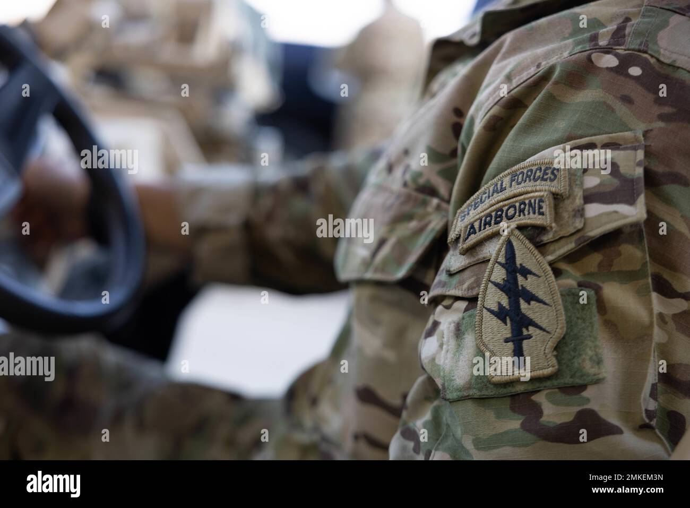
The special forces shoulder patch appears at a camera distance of 0.49 metres.
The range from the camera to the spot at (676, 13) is 0.50 metres.
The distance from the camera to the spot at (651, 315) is 0.48 metres.
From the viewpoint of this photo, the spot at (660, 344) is 0.49 metres away.
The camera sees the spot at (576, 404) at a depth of 0.47 metres.
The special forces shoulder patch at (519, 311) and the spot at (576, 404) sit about 0.05 metres from each other.
